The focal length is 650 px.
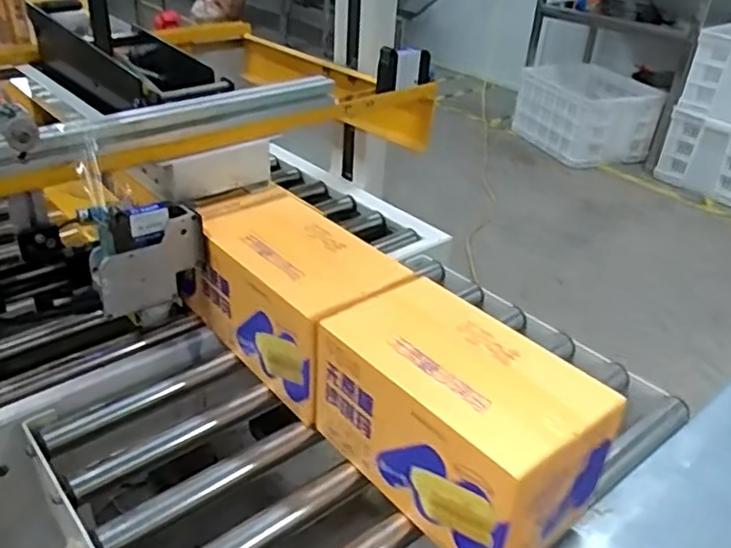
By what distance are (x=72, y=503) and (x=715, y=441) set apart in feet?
2.059

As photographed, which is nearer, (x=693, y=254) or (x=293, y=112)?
(x=293, y=112)

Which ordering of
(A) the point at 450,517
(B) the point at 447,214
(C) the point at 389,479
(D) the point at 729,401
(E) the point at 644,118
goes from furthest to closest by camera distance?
1. (E) the point at 644,118
2. (B) the point at 447,214
3. (D) the point at 729,401
4. (C) the point at 389,479
5. (A) the point at 450,517

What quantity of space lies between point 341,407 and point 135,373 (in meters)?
0.265

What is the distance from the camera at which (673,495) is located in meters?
0.624

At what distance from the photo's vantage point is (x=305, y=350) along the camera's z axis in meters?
0.585

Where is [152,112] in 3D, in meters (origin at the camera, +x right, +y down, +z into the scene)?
(-0.222, -0.168, 0.667)

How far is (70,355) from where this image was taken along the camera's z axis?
0.718 metres

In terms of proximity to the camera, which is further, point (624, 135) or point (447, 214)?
point (624, 135)

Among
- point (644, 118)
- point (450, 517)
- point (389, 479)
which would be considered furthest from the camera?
point (644, 118)

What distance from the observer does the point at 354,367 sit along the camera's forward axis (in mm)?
540

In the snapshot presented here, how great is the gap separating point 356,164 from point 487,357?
63.2 cm

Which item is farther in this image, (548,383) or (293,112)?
(293,112)

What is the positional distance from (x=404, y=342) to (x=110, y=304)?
30.7cm

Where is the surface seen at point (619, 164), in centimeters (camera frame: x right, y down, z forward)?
(104.1, -44.9, 273.8)

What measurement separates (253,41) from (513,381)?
87.7 centimetres

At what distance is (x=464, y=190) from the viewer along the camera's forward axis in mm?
2068

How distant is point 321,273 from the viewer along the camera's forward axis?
2.046 ft

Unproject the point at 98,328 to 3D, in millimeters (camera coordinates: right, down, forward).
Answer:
(-317, 65, 750)

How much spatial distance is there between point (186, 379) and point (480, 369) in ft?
1.115

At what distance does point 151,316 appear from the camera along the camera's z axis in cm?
76.2

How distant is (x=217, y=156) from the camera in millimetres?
702

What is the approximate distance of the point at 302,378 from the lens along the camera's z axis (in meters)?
0.600
